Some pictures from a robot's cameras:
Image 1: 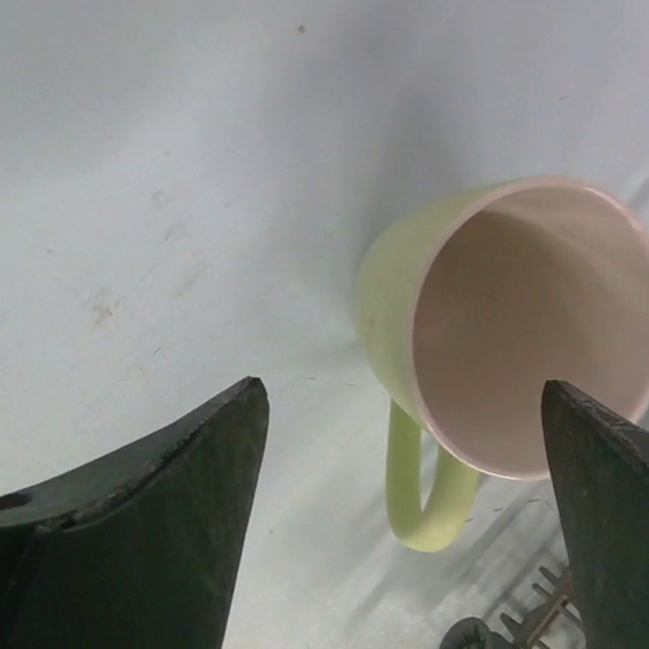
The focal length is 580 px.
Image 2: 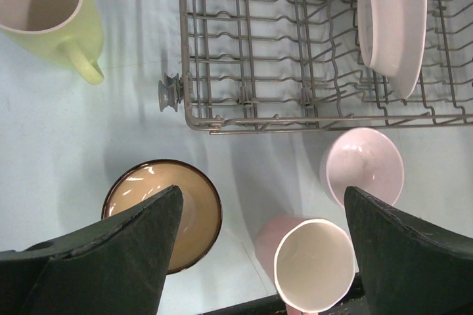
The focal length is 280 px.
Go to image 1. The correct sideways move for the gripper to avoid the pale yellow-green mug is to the left.
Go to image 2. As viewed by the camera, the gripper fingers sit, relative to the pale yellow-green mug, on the right.
